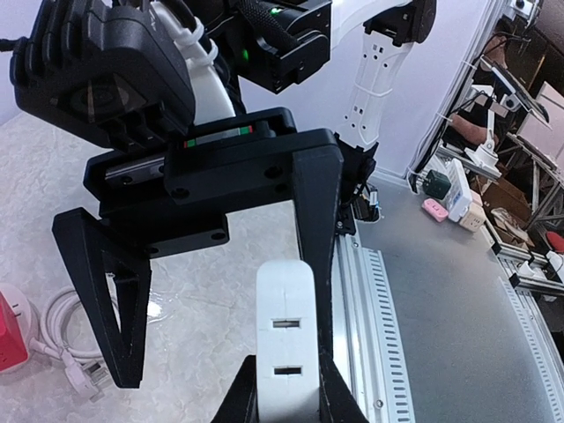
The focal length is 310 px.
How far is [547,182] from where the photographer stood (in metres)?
2.65

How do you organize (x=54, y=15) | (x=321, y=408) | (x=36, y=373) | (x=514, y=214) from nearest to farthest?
(x=54, y=15), (x=321, y=408), (x=36, y=373), (x=514, y=214)

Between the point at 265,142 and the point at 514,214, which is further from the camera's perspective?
the point at 514,214

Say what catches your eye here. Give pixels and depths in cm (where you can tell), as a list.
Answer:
- pinned plug (85,381): 21.8 cm
- white cable (58,330)

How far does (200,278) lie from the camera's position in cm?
38.9

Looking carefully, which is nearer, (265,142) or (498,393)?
(265,142)

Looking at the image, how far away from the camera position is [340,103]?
712 mm

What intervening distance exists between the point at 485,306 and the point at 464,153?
0.91 metres

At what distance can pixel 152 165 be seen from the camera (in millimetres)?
127

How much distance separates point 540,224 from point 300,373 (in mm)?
3635

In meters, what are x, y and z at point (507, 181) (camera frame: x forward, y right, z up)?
(2.878, 2.534, 0.351)

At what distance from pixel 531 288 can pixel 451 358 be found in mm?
417

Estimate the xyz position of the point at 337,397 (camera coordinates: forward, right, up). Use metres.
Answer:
(0.065, 0.013, -0.044)

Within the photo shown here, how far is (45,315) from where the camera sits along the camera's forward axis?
10.56 inches

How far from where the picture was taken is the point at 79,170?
18.30 inches

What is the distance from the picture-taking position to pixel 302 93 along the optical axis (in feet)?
2.31

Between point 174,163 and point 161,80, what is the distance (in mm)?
57

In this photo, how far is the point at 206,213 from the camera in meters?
0.15
